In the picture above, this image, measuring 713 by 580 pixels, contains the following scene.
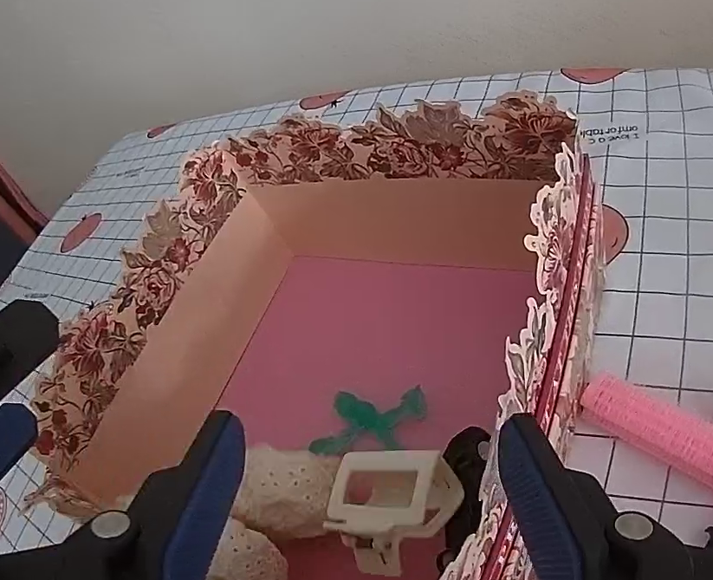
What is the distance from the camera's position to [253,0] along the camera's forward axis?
0.565 meters

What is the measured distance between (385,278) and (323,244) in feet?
0.175

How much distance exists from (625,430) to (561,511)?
0.513ft

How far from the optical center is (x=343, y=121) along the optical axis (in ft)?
1.663

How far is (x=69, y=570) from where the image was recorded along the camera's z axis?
0.209 feet

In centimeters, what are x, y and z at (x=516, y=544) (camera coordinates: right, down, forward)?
(5.1, 8.2, 15.3)

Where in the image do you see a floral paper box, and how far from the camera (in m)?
(375,141), 0.277 m

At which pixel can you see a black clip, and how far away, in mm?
(464,453), 223 mm

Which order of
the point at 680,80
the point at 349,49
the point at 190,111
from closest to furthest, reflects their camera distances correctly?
the point at 680,80
the point at 349,49
the point at 190,111

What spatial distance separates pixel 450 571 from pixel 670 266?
0.770ft

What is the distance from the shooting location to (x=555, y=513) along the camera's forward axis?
8.1 centimetres

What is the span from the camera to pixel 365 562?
21.5 cm

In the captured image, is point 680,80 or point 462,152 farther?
point 680,80

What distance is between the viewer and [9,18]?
29.39 inches

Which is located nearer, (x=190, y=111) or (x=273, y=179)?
(x=273, y=179)

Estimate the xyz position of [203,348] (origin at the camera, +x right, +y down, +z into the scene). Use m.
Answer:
(-0.098, 0.037, 0.330)

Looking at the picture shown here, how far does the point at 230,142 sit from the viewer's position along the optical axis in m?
0.320

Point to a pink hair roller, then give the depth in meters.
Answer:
(683, 439), 0.188 meters

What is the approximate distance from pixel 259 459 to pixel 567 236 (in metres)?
0.158

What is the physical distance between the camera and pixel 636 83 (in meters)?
0.373

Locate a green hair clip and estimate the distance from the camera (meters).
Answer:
(375, 413), 0.282 meters

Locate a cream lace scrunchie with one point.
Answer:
(275, 501)
